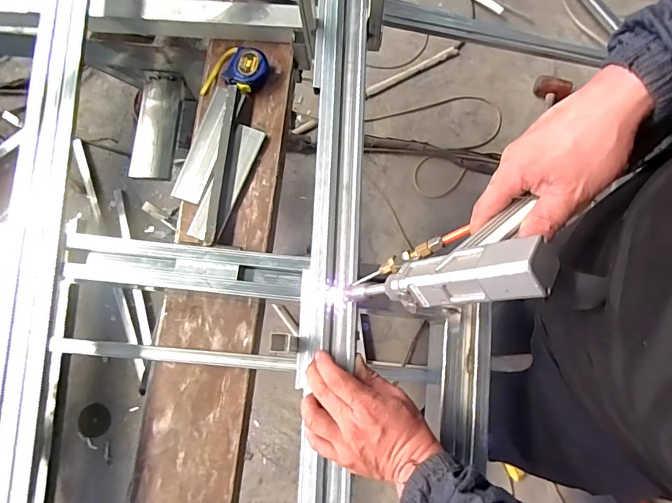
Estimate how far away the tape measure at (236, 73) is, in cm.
71.0
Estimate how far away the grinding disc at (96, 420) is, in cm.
125.6
